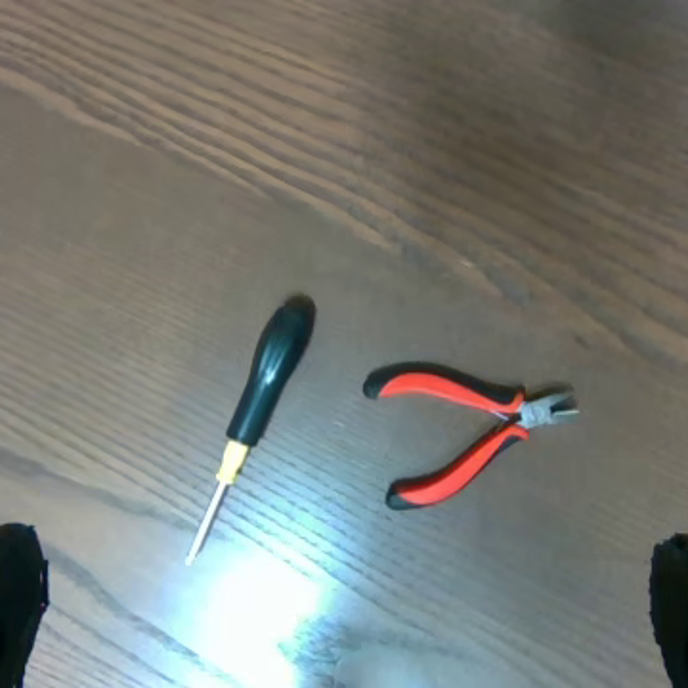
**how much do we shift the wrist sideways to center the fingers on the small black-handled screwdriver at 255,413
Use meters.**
Close to 0.050 meters left.

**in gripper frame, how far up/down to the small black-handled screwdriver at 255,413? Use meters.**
It's 0.105 meters down in the gripper's frame.

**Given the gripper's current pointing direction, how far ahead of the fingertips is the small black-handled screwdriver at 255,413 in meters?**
About 0.208 meters.

